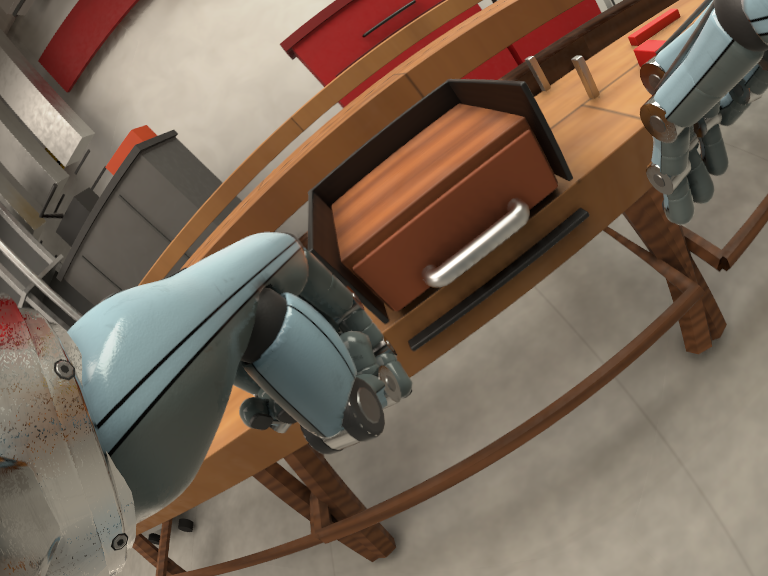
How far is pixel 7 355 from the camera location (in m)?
0.031

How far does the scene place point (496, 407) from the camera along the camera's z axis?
45.90 inches

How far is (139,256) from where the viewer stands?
193.4 centimetres

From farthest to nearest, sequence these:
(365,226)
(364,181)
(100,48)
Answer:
(100,48) > (364,181) > (365,226)

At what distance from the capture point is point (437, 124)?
0.355 metres

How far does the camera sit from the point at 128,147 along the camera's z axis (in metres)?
1.741

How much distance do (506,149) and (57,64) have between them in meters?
3.927

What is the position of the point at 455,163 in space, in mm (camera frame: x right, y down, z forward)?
(55, -96, 265)

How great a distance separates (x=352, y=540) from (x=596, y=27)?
1.637 m

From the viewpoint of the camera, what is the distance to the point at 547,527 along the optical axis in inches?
30.91

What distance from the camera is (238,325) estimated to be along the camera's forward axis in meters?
0.086

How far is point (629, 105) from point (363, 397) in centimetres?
39.5

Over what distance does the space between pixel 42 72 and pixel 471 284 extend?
4302 millimetres

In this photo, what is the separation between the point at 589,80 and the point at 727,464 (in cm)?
96.0

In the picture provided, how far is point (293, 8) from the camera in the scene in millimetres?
2349

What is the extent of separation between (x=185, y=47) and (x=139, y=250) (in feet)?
6.164

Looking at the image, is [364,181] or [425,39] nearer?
[364,181]

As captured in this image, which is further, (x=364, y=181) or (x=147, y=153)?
(x=147, y=153)

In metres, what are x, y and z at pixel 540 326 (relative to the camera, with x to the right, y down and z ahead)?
(0.580, 0.143, 1.257)

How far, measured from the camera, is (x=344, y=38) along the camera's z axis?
167.5 cm

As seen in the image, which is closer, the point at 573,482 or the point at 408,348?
the point at 408,348

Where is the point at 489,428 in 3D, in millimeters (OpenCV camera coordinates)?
(356, 474, 1129)

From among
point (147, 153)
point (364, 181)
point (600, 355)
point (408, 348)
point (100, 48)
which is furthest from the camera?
point (100, 48)
